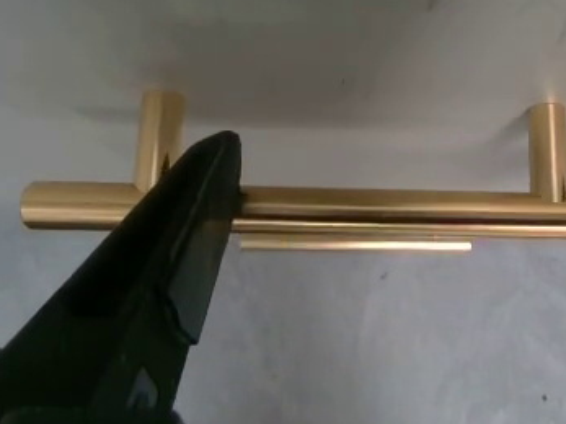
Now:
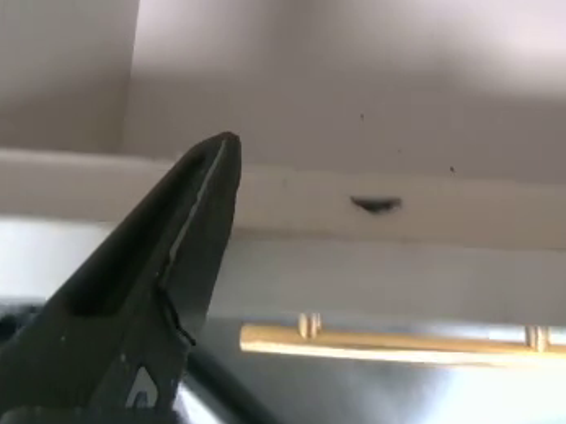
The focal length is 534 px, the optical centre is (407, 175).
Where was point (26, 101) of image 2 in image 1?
out of view
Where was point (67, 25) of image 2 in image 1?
out of view
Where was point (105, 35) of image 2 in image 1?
out of view
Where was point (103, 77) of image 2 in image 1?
out of view
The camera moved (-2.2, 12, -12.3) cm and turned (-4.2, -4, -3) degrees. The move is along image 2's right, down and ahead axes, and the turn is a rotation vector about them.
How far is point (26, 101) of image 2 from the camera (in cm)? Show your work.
Same point in image 1: out of view, so can't triangulate
Depth by eye ~ 21.9 cm
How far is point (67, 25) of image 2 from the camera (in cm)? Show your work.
Same point in image 1: out of view, so can't triangulate
Depth by eye ~ 24.4 cm
